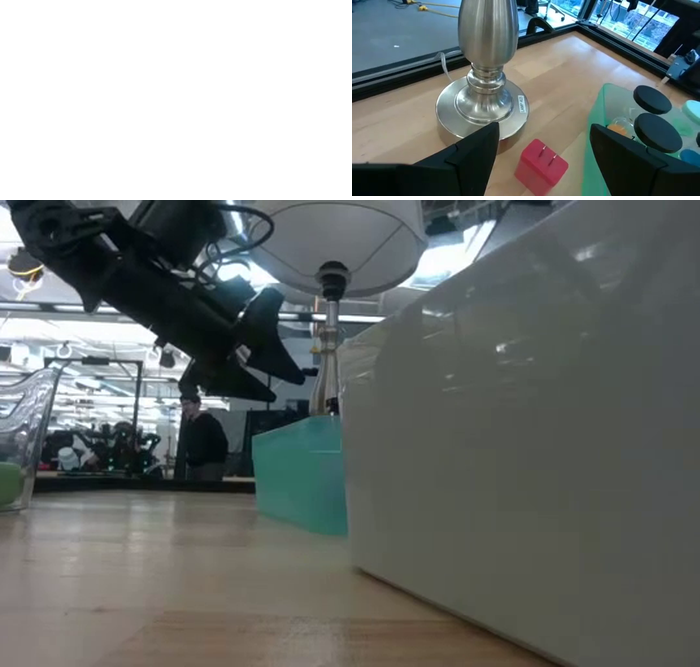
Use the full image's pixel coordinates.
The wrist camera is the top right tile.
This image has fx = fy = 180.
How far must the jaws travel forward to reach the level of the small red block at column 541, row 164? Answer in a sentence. To be level with the small red block at column 541, row 164, the gripper must still advance 4.8 centimeters.
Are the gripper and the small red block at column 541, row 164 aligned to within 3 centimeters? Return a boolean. False
